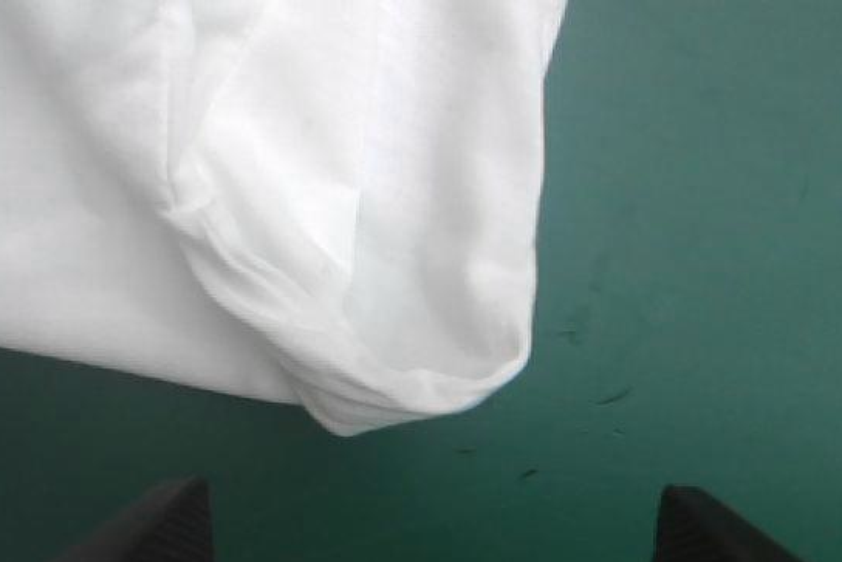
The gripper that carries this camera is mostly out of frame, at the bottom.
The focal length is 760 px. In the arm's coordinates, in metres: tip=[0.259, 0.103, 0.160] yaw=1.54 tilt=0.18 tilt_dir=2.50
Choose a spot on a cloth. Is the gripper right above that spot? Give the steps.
Cloth: at (270, 200)
Where the gripper would land: (404, 414)
Error right in the picture ≈ -0.031 m
Error up in the picture ≈ 0.050 m
Picture right, in the arm's axes = (cos(yaw), sin(yaw)) = (cos(1.54), sin(1.54)) = (0.031, 1.000)
Picture up, in the arm's axes = (-sin(yaw), cos(yaw)) = (-1.000, 0.031)
Move = error right × picture right + error up × picture up = -0.031 × (0.031, 1.000) + 0.050 × (-1.000, 0.031) = (-0.051, -0.029) m
Goal = tip + move = (0.259, 0.103) + (-0.051, -0.029) = (0.208, 0.074) m
Length of the move = √((-0.051)² + (-0.029)²) = 0.059 m
Lined up (within 0.02 m)? 0.059 ≥ 0.02, so no
